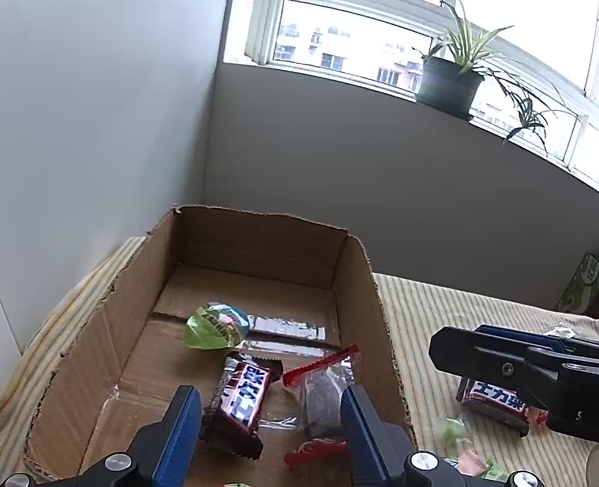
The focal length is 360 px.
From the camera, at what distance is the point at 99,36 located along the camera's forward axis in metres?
0.219

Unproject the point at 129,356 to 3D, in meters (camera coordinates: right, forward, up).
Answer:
(-0.118, 0.217, -0.075)

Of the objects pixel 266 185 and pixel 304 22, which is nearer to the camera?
pixel 266 185

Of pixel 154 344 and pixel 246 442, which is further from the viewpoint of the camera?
pixel 154 344

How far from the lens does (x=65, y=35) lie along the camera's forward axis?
0.174 metres

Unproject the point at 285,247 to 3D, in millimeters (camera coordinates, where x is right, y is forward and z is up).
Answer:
(-12, 324, -4)

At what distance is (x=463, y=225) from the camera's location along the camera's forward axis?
0.812 meters

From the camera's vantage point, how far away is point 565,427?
0.070m

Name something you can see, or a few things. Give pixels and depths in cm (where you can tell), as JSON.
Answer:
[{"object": "glossy dark chocolate bar", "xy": [240, 403], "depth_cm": 17.6}, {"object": "crinkly clear red-edged packet", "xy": [324, 388]}]

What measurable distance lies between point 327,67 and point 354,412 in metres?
1.491

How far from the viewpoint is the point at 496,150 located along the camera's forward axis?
724 mm

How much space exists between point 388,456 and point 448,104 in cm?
78.7

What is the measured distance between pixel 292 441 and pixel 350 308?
118 mm

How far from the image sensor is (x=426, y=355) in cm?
28.8

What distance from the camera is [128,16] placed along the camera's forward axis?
253 mm

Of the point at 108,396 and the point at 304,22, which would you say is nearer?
the point at 108,396

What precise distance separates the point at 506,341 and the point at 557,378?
0.134ft

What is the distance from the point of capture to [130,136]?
1.111 ft
